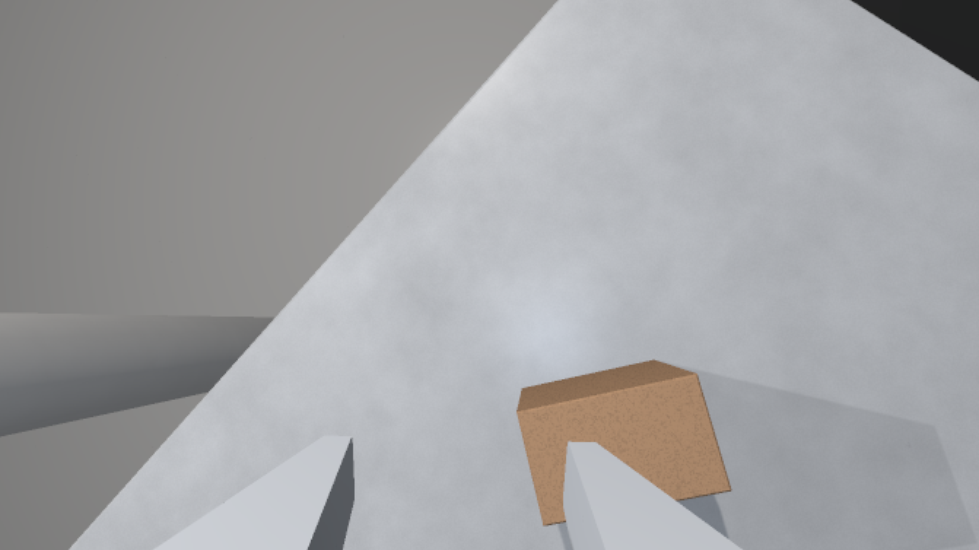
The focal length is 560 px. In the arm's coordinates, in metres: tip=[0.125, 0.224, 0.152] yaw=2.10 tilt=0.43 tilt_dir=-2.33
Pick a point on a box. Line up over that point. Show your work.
Box: at (626, 423)
Where the gripper would land: (502, 387)
Offset right in the image ≈ 0.051 m
Offset up in the image ≈ -0.003 m
Image right, in the arm's axes = (cos(yaw), sin(yaw)) = (cos(2.10), sin(2.10)) = (-0.505, 0.863)
Image up, in the arm's axes = (-sin(yaw), cos(yaw)) = (-0.863, -0.505)
Move = offset right · image right + offset up · image up = 0.051 · (-0.505, 0.863) + (-0.003) · (-0.863, -0.505) = (-0.023, 0.046) m
Target = tip + move = (0.125, 0.224) + (-0.023, 0.046) = (0.102, 0.270) m
Length of the move = √((-0.023)² + 0.046²) = 0.051 m
Already lined up (within 0.02 m)? 0.051 ≥ 0.02, so no
